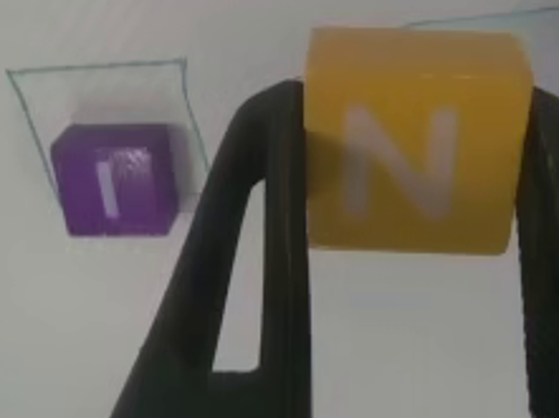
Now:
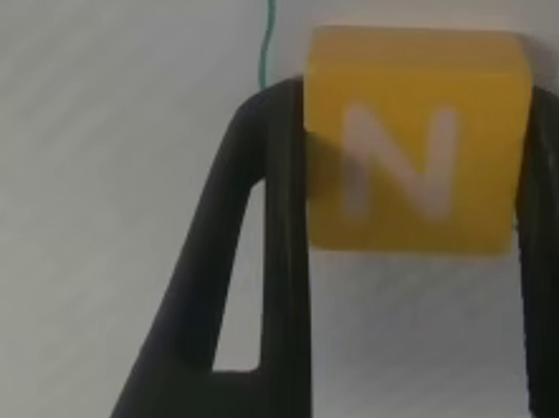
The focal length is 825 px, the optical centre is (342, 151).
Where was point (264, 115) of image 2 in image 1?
on the gripper
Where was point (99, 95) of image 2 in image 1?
hidden
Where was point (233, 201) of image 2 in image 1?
on the gripper
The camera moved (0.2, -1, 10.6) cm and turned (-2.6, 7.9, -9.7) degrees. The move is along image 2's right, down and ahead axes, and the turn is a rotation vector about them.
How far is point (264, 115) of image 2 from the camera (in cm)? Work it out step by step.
Same point in image 1: it moves with the camera, so can't triangulate
Depth ≈ 11.1 cm
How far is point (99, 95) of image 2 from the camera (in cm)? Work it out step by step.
Same point in image 1: hidden, so can't triangulate
Depth ≈ 12.4 cm
